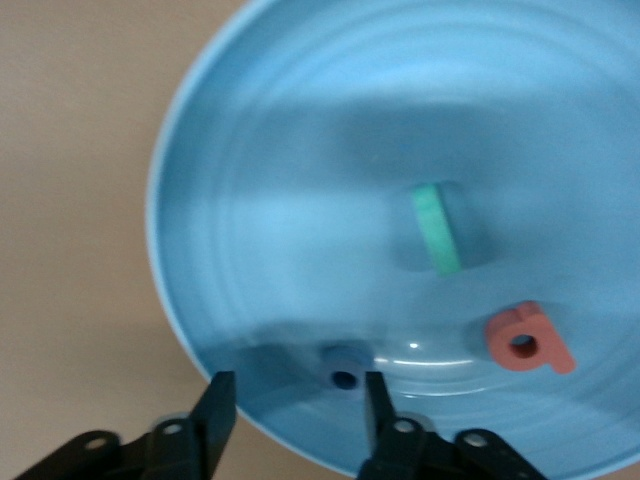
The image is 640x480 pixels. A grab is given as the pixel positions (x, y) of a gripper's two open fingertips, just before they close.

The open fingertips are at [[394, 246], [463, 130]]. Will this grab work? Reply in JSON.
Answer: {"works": false, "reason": "slips"}

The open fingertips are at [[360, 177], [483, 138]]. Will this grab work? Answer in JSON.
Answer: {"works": false, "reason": "misses"}

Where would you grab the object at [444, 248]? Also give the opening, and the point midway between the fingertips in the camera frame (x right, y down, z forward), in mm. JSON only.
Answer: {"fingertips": [[392, 237], [481, 210]], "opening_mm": 31, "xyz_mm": [39, -7, 136]}

